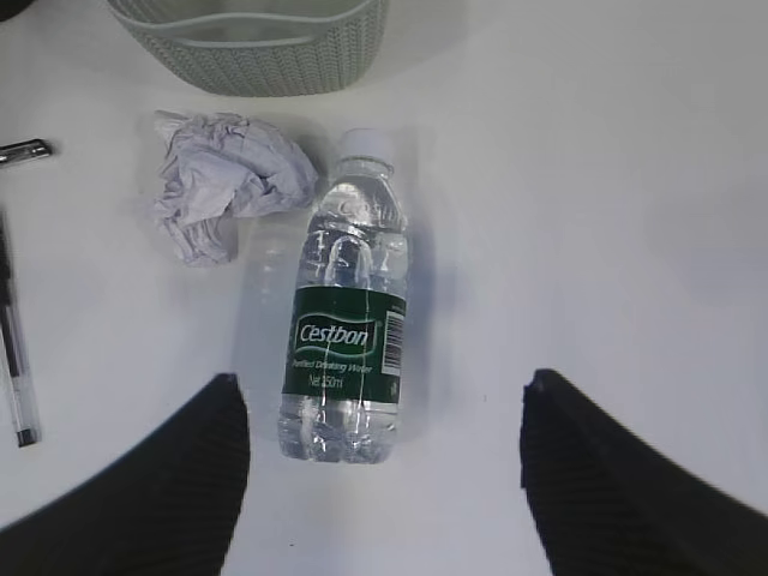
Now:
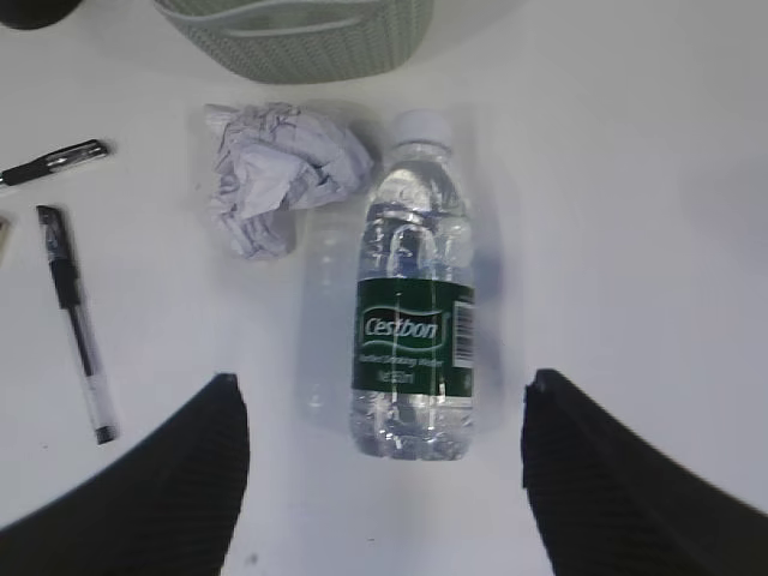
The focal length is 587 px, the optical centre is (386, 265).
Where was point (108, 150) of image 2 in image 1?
[52, 150]
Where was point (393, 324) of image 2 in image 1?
[326, 331]
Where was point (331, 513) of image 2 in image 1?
[257, 519]
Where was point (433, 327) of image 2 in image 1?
[365, 334]
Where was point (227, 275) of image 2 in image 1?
[166, 279]
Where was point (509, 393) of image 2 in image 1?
[434, 399]
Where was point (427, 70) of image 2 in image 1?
[375, 93]
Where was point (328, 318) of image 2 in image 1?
[265, 326]
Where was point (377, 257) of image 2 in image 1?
[316, 266]
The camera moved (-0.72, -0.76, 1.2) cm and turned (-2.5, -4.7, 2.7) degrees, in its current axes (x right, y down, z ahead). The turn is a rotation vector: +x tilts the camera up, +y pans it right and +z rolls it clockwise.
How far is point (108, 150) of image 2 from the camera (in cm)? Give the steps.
In image 1: (52, 150)
Lens distortion: small
With the camera's turn undone = (52, 150) rotated by (2.5, 4.7, -2.7) degrees = (105, 143)
Parallax in y = 143 - 150 = -7 px, too small to triangulate
Depth ≈ 37.5 cm
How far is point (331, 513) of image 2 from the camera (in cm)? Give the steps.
In image 1: (257, 519)
Lens distortion: small
With the camera's turn undone = (257, 519) rotated by (2.5, 4.7, -2.7) degrees = (320, 490)
Parallax in y = 490 - 513 = -23 px
Pixels from centre = 490 - 265 = 225 px
Depth = (focal length * move down - pixels from centre * move ahead) / parallax = (587 * (-0.76) - 225 * 1.2) / (-23) = (-446.12 - 270) / (-23) = -716.12 / (-23) = 31.1 cm
